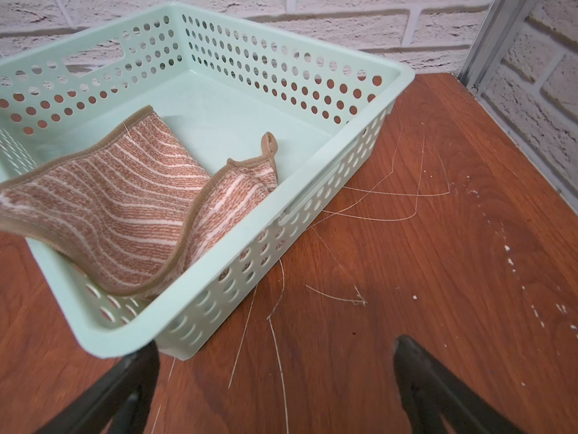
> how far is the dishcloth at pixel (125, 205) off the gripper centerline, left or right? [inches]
Approximately 5.1 inches to the left.
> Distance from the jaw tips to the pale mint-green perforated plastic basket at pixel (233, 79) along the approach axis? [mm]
Close to 307 millimetres.
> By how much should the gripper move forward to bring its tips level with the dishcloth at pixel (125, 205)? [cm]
11.7 centimetres in the pointing direction.
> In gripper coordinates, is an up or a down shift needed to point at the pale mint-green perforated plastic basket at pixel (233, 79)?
Go up.
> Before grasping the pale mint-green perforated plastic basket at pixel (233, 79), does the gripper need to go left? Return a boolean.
true
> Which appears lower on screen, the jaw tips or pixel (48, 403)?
In the photo, pixel (48, 403) appears lower than the jaw tips.
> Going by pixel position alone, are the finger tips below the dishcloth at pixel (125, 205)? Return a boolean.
True.
